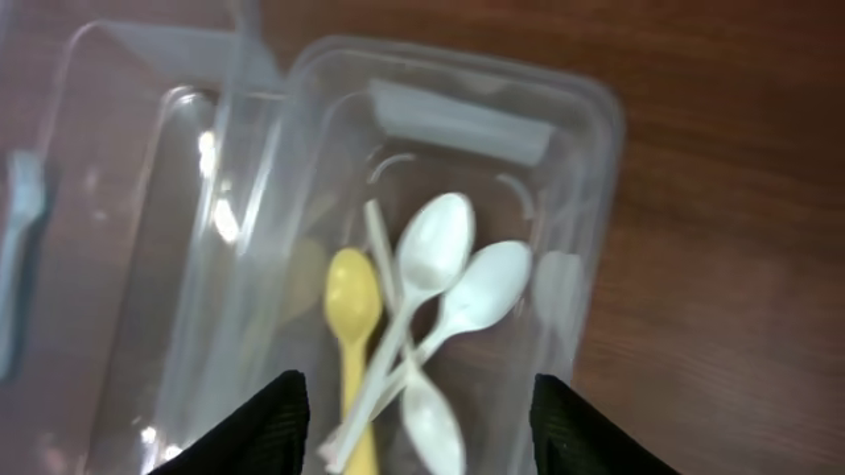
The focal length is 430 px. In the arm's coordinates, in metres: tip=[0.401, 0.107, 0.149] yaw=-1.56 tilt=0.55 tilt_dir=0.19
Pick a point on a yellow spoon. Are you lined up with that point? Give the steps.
Yellow spoon: at (353, 298)
Where the gripper would land: (446, 326)
Error right in the picture ≈ -0.054 m
Error up in the picture ≈ 0.015 m
Picture right, in the arm's axes = (cos(yaw), sin(yaw)) = (cos(-1.56), sin(-1.56)) = (0.011, -1.000)
Picture up, in the arm's axes = (-sin(yaw), cos(yaw)) = (1.000, 0.011)
Move = error right · picture right + error up · picture up = -0.054 · (0.011, -1.000) + 0.015 · (1.000, 0.011) = (0.014, 0.054) m
New position = tip + move = (0.401, 0.107) + (0.014, 0.054) = (0.415, 0.161) m
Distance to move = √(0.014² + 0.054²) = 0.056 m
Lined up (within 0.02 m)? 0.056 ≥ 0.02, so no
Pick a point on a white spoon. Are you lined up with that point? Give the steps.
White spoon: at (436, 243)
Where the gripper would land: (446, 326)
Error right in the picture ≈ -0.006 m
Error up in the picture ≈ 0.047 m
Picture right, in the arm's axes = (cos(yaw), sin(yaw)) = (cos(-1.56), sin(-1.56)) = (0.011, -1.000)
Picture up, in the arm's axes = (-sin(yaw), cos(yaw)) = (1.000, 0.011)
Move = error right · picture right + error up · picture up = -0.006 · (0.011, -1.000) + 0.047 · (1.000, 0.011) = (0.047, 0.007) m
New position = tip + move = (0.401, 0.107) + (0.047, 0.007) = (0.448, 0.114) m
Distance to move = √(0.047² + 0.007²) = 0.048 m
Lined up (within 0.02 m)? 0.048 ≥ 0.02, so no
